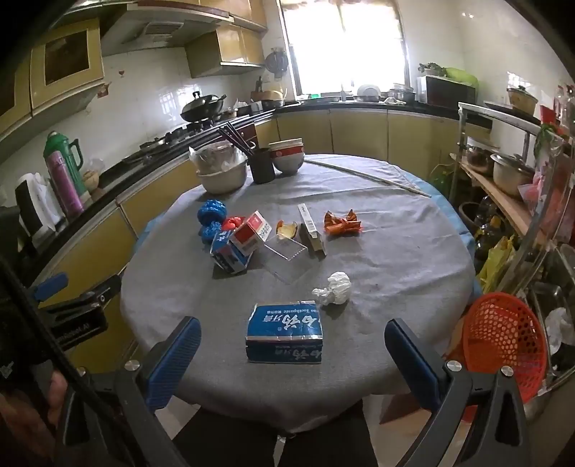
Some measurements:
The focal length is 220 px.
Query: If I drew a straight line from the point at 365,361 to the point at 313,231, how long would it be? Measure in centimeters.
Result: 22.2 cm
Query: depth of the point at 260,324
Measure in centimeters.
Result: 25.4 cm
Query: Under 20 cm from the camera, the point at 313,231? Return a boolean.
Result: false
